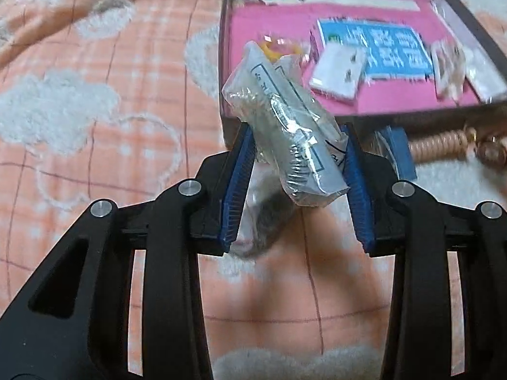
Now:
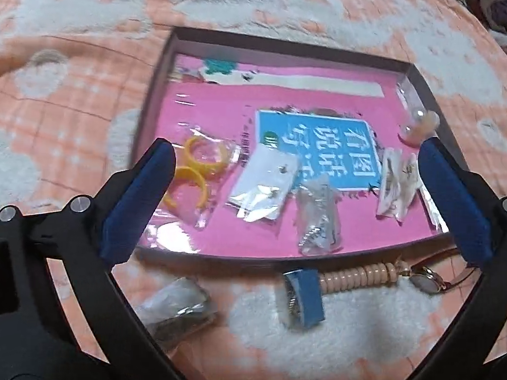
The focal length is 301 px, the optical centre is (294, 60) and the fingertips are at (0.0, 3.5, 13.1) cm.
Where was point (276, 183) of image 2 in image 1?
[348, 70]
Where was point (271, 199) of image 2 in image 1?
[346, 83]
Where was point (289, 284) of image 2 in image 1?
[382, 142]
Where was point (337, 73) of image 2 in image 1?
out of view
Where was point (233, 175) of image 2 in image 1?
[310, 66]
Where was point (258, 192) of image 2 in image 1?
[335, 77]
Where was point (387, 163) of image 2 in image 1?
[437, 54]
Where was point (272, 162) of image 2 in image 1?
[342, 53]
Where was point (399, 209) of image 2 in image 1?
[454, 91]
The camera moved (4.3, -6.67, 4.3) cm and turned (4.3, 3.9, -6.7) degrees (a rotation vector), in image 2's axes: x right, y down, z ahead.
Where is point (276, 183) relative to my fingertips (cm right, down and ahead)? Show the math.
Match in image 1: (348, 70)
Lens distortion: too large to triangulate
Estimated depth ≈ 22.6 cm
Right of the camera ≈ -1.4 cm
Down from the camera ≈ 9.8 cm
From the fingertips = (right, down, depth) - fingertips = (-1.4, 9.8, 22.6) - (0.0, 3.5, 13.1) = (-1.4, 6.3, 9.5) cm
Is that point where the fingertips would close? no
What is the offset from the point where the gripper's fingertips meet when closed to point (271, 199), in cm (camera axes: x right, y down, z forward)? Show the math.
Match in image 1: (346, 83)
Lens distortion: too large to triangulate
Estimated depth ≈ 21.4 cm
Right of the camera ≈ -1.8 cm
Down from the camera ≈ 10.8 cm
From the fingertips = (right, down, depth) - fingertips = (-1.8, 10.8, 21.4) - (0.0, 3.5, 13.1) = (-1.8, 7.3, 8.3) cm
Is that point where the fingertips would close? no
